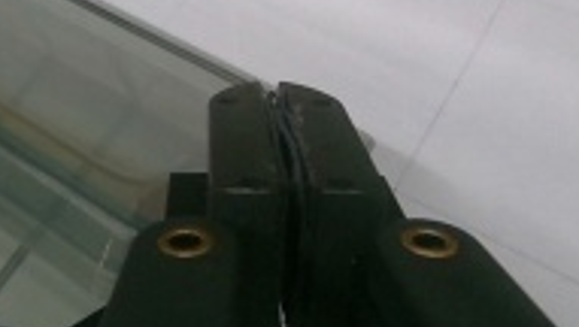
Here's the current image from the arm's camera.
<question>Check whether the distance from the camera to the spot at pixel 359,258 exceeds 5 cm. True or false?</question>
<answer>True</answer>
<question>Figure out the depth difference between the spot at pixel 453,213 and the closer spot at pixel 283,131</question>
<answer>14.3 cm</answer>
<question>Tell me the depth offset from the spot at pixel 459,301 to the spot at pixel 513,98.</question>
<answer>19.6 cm</answer>
<question>How far off is the spot at pixel 328,125 from whoever took this picture?</question>
<answer>10.2 cm</answer>
<question>From where this photo was taken, how far away is the spot at pixel 453,255?</question>
<answer>7.3 cm</answer>
<question>I'd like to know the distance between the spot at pixel 283,131 and the spot at pixel 459,301.</question>
<answer>4.3 cm</answer>
